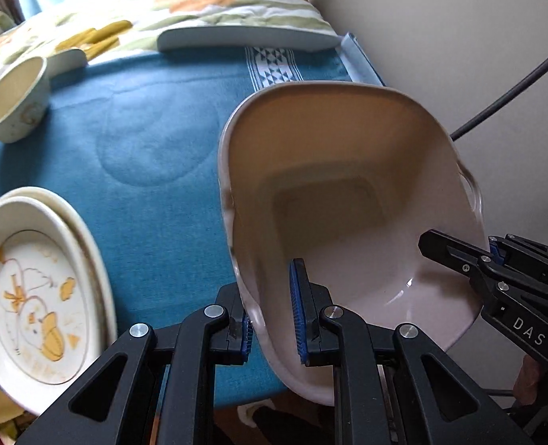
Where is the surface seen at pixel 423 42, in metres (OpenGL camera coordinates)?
(0.413, 0.483, -0.443)

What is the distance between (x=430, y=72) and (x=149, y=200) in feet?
2.297

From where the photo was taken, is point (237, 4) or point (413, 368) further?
point (237, 4)

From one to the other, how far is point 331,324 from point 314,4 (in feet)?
4.313

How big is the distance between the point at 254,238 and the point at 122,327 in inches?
5.33

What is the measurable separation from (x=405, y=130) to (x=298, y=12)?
2.735 feet

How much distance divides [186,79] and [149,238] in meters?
0.188

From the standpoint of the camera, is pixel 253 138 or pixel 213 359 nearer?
pixel 213 359

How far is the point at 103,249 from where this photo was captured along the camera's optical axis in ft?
0.557

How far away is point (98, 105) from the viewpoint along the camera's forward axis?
0.661 ft

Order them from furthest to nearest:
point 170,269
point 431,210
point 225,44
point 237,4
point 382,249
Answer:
point 237,4 > point 225,44 > point 170,269 > point 382,249 > point 431,210

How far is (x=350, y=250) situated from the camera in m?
0.155

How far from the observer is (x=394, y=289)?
0.505 ft

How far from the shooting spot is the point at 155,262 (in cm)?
18.0

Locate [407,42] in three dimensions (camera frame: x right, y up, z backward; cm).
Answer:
(39.0, 51.4, -49.1)

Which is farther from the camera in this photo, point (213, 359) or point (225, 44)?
point (225, 44)

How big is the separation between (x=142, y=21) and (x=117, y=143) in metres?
0.628

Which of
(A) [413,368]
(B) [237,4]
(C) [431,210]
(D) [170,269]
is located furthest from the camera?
(B) [237,4]

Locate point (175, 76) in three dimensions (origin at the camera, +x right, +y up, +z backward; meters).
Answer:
(-0.117, 0.170, -0.236)

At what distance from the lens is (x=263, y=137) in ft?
0.385

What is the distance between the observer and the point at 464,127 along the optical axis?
1.080 feet

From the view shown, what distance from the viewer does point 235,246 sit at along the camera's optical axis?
8.4 centimetres

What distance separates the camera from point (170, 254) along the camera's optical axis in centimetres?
18.5
